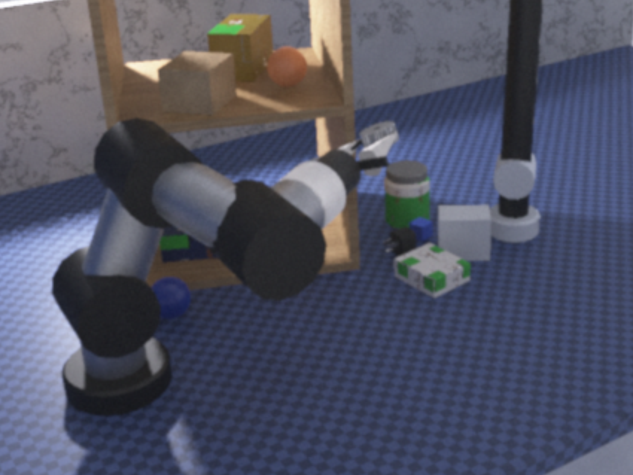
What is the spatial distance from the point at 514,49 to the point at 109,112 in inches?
22.13

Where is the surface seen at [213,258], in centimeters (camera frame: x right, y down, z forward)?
(-15.2, 3.0, 142.6)

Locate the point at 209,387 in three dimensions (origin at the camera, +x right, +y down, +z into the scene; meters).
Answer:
(-0.129, 0.181, 1.170)

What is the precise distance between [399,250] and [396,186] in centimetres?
10.8

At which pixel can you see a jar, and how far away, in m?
[405, 192], 1.466 m

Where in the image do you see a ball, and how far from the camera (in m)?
(286, 66), 1.330 m

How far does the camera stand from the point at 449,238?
1.395 m

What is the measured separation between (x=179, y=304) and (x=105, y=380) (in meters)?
0.179

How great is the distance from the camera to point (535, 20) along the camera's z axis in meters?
1.301

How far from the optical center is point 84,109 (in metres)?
1.713

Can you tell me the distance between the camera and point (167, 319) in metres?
1.312

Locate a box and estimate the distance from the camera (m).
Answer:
(432,270), 1.330 m

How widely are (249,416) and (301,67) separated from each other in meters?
0.500

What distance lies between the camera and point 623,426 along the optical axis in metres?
1.082

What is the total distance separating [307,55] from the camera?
4.912 feet

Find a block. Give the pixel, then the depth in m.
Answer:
(465, 231), 1.387 m

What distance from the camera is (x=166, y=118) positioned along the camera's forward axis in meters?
1.275

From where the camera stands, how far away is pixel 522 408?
1099mm
